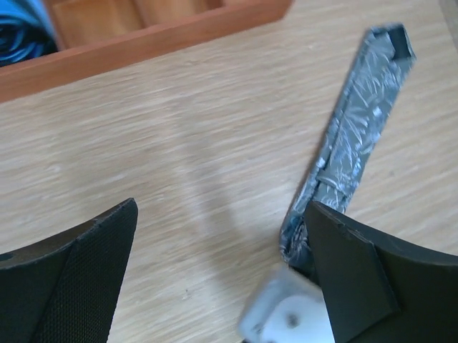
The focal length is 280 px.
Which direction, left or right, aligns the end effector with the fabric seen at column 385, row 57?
Right
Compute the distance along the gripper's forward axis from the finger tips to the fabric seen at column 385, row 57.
27.2 centimetres
